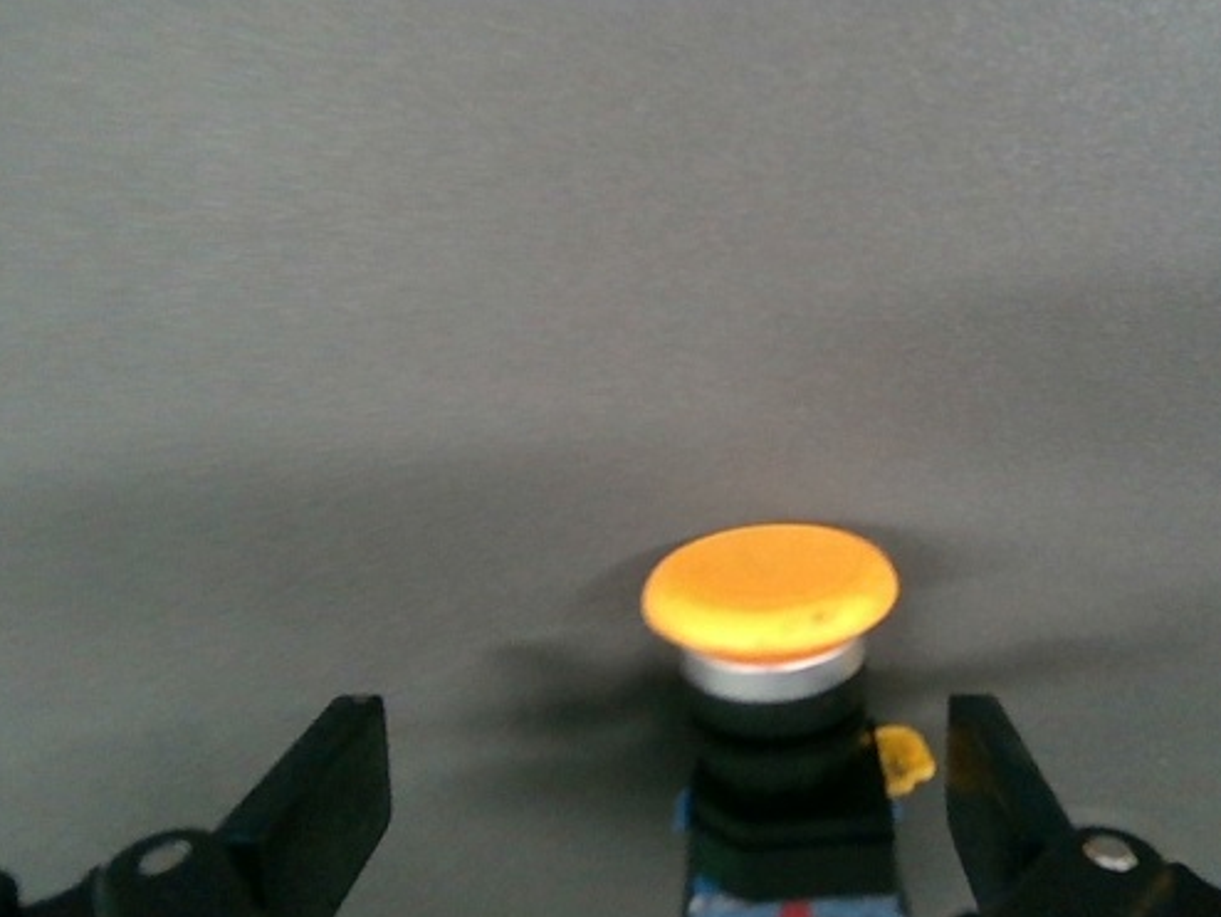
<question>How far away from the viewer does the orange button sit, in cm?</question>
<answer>15.0</answer>
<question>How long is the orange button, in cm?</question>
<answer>3.9</answer>
